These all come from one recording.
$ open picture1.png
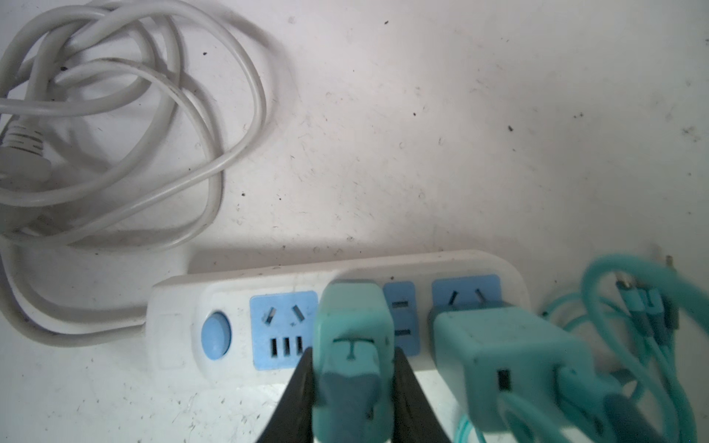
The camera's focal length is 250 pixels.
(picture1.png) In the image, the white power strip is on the left.
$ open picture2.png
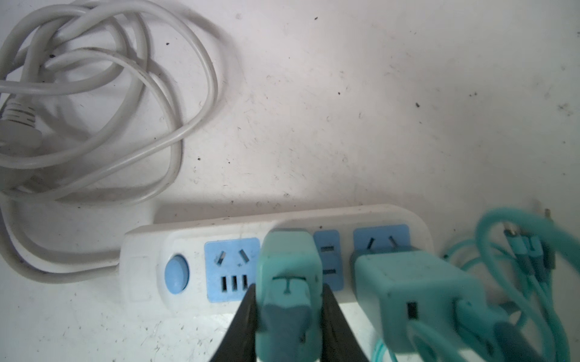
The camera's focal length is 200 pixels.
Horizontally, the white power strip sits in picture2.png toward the left.
